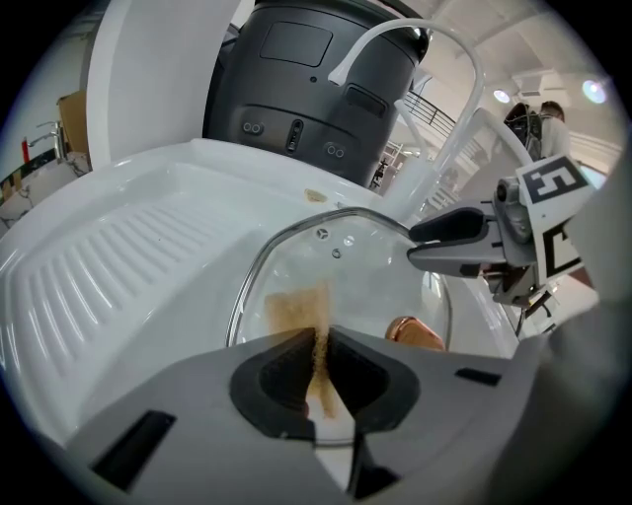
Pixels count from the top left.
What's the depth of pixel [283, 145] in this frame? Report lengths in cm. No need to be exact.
35
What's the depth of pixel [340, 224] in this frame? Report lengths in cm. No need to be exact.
20
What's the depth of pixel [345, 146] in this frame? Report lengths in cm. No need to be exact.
36
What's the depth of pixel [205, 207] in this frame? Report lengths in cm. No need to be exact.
19
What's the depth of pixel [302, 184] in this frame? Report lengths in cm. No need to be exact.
25
